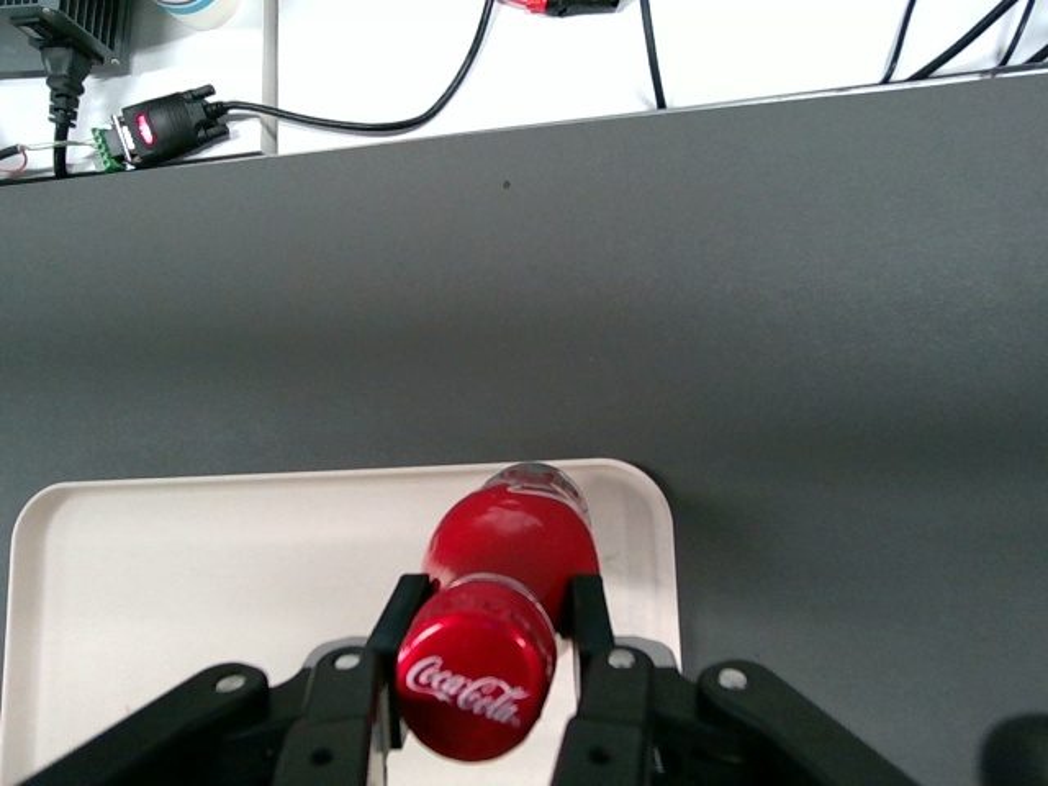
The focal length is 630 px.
Before the grasp: does the red cap fit within a 6 cm grip aperture? Answer yes or no. Answer: yes
What's the z-distance of the red cap from the camera, in centimetres? Answer: 10.7 cm
Of the two, the tray and the red label, which is closest to the camera? Answer: the red label
